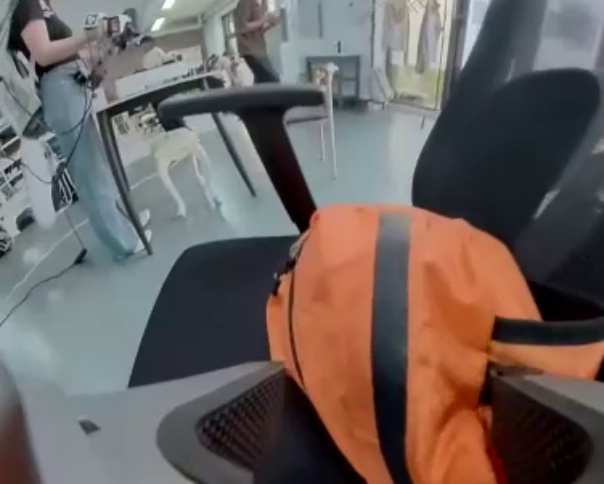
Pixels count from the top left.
pixel (259,307) distance to camera: 0.334 m.
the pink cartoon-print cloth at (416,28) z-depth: No pink cartoon-print cloth in this image.
seat pixel: (206,291)
